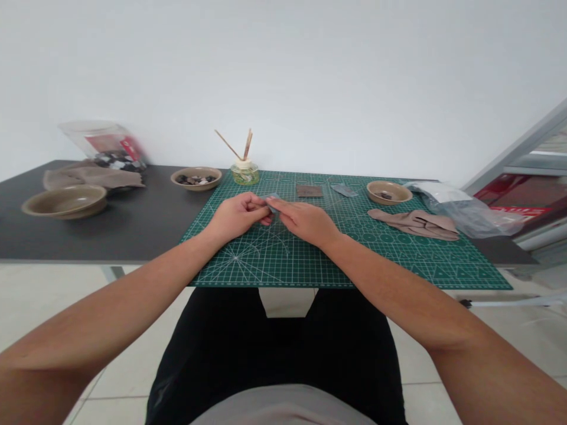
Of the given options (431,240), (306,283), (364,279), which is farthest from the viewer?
(431,240)

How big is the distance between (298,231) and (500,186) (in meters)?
1.869

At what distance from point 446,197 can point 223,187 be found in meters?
0.567

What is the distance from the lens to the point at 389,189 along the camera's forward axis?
46.2 centimetres

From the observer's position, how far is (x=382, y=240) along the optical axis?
0.358 m

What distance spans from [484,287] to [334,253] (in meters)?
0.280

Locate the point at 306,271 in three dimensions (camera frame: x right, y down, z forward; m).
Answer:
(0.041, 0.136, 0.313)

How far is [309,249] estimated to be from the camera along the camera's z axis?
1.129 feet

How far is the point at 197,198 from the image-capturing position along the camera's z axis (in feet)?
1.688

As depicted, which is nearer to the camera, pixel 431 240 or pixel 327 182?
pixel 431 240

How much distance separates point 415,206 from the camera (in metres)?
0.461

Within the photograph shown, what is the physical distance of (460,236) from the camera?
36.7 cm

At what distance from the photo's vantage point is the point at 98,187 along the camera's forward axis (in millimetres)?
420

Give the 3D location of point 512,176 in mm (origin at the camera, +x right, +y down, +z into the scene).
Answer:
(1602, -334, 1143)

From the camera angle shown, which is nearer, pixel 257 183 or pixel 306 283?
pixel 306 283

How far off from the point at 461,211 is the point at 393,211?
0.528 ft

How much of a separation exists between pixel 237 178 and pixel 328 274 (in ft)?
1.236

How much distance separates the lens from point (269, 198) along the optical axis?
1.163ft

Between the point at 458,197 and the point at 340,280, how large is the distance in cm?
42.8

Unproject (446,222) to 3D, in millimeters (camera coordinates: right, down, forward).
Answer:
(357, 30, 371)

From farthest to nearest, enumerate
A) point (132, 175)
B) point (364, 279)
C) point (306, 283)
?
point (132, 175), point (306, 283), point (364, 279)

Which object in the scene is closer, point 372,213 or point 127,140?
point 372,213

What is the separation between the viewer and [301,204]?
32.3cm
